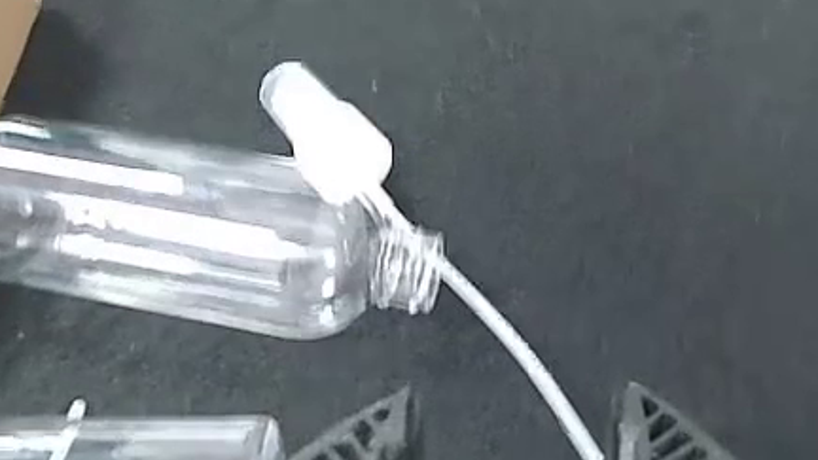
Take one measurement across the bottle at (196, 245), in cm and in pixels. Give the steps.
Actual size: about 4.3 cm
Endpoints: (183, 316), (216, 149)
Size in the image = sqrt((216 - 183)^2 + (316 - 149)^2) = 170 px
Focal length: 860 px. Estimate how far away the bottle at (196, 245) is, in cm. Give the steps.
Distance from the camera = focal length * actual size / size in the image = 860 * 4.3 / 170 = 21.8 cm
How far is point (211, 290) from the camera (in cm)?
20.7
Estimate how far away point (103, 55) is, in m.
0.28
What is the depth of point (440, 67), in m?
0.27
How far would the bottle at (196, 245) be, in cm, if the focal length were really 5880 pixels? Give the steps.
Distance from the camera = focal length * actual size / size in the image = 5880 * 4.3 / 170 = 148.7 cm
